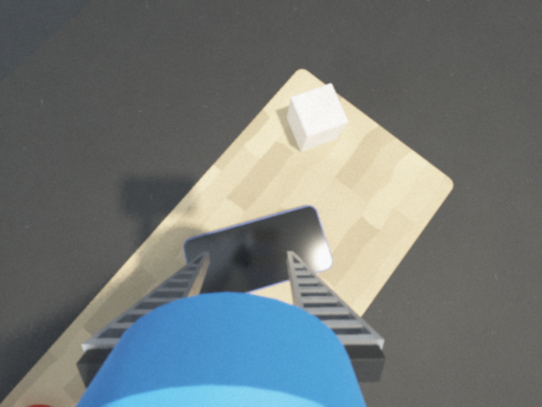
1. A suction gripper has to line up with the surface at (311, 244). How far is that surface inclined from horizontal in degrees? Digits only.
0
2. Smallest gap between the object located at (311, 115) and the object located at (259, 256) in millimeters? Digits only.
66
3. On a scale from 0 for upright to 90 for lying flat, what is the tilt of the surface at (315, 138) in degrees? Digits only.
0
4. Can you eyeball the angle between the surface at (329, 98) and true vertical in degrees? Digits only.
90
